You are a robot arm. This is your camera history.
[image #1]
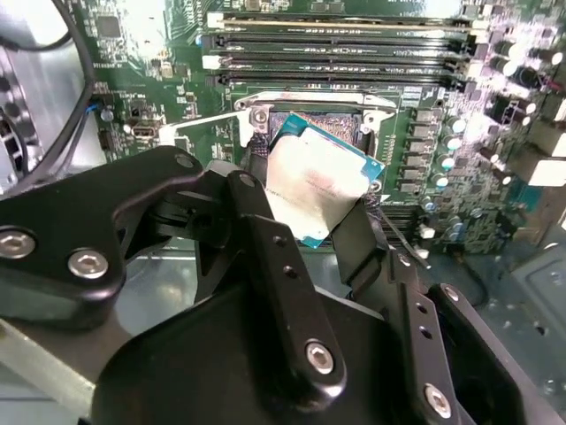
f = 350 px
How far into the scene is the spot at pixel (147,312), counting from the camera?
The camera's distance to the spot at pixel (147,312) comes out to 235mm.
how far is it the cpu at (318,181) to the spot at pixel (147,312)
The actual distance between the cpu at (318,181) and the spot at pixel (147,312) is close to 161mm.
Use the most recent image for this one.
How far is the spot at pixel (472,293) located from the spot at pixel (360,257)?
The segment joining the spot at pixel (472,293) and the spot at pixel (360,257) has a length of 168mm.
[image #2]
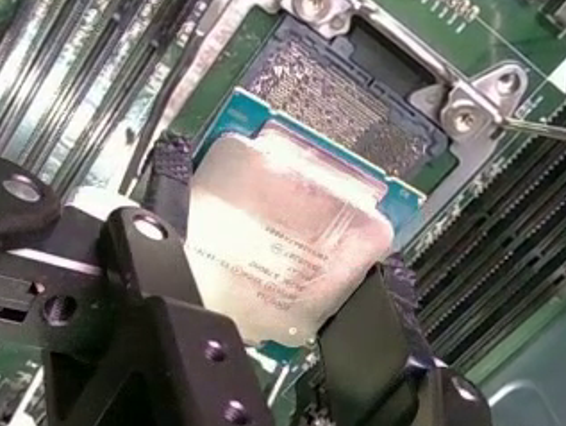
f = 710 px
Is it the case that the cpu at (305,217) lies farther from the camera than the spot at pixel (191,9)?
No
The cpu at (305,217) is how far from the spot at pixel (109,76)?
The estimated distance from the cpu at (305,217) to the spot at pixel (109,76) is 63mm.
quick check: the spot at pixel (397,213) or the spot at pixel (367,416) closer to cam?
When the spot at pixel (397,213) and the spot at pixel (367,416) are compared by distance to the camera, the closer is the spot at pixel (367,416).
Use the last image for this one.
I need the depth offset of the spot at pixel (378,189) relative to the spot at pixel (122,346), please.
The camera's distance to the spot at pixel (378,189) is greater than its distance to the spot at pixel (122,346) by 58mm.
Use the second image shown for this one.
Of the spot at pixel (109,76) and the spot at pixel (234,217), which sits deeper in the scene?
When the spot at pixel (109,76) and the spot at pixel (234,217) are compared by camera distance, the farther is the spot at pixel (109,76).
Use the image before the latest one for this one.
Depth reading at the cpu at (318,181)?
Looking through the camera, the cpu at (318,181) is about 143mm away.
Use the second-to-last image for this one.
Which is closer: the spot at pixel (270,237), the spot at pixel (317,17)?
Looking at the spot at pixel (270,237) and the spot at pixel (317,17), the camera sits closer to the spot at pixel (270,237).
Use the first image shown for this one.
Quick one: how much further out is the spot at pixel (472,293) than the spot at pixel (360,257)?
Seen from the camera, the spot at pixel (472,293) lies further off than the spot at pixel (360,257) by about 121mm.
